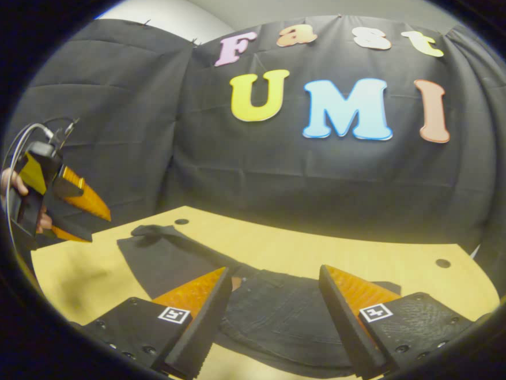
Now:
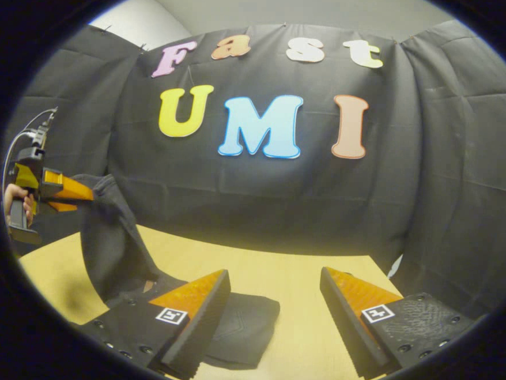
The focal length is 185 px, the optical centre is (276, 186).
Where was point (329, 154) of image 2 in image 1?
[418, 137]
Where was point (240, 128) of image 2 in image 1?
[325, 110]
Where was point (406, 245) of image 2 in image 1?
[486, 232]
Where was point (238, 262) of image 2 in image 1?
[335, 251]
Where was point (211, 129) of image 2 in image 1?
[292, 112]
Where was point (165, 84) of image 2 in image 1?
[232, 72]
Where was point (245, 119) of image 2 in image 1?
[329, 101]
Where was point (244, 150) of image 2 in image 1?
[332, 132]
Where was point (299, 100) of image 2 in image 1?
[383, 83]
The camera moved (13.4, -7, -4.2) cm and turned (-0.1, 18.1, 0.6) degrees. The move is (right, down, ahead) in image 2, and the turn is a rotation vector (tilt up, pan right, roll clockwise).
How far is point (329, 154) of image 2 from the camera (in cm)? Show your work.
Same point in image 1: (418, 137)
Lens distortion: too large to triangulate
Estimated depth ≈ 71.5 cm
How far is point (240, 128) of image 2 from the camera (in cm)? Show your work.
Same point in image 1: (325, 110)
Lens distortion: too large to triangulate
Estimated depth ≈ 73.0 cm
